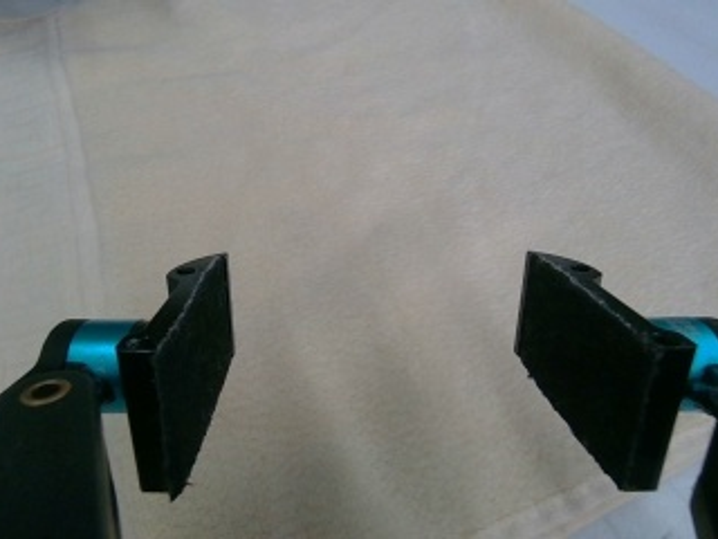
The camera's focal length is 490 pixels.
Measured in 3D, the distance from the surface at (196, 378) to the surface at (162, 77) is 23 cm.
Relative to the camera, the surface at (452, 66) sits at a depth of 28 cm.
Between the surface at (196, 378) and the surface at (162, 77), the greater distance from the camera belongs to the surface at (162, 77).
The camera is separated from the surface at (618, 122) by 25 cm.
